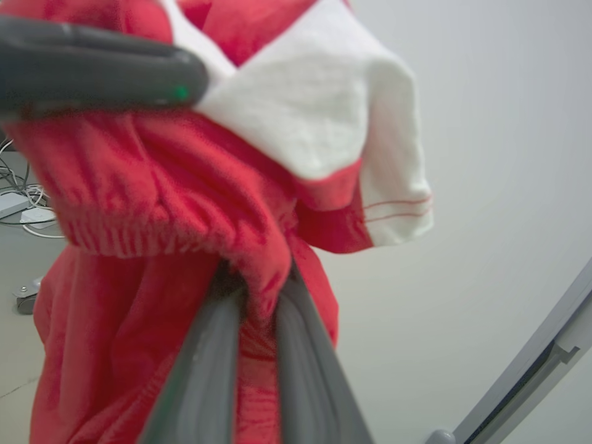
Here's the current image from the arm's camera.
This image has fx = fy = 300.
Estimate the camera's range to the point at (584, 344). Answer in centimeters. Roughly 51.1 centimeters from the viewpoint.
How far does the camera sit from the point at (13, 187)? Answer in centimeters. 111.2 centimeters or so.
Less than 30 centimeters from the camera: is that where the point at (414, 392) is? No.
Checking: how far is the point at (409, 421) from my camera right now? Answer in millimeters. Maybe 621 millimeters.
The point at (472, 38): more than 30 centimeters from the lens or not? Yes.
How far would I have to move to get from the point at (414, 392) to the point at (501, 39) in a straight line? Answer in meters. ~0.626 meters
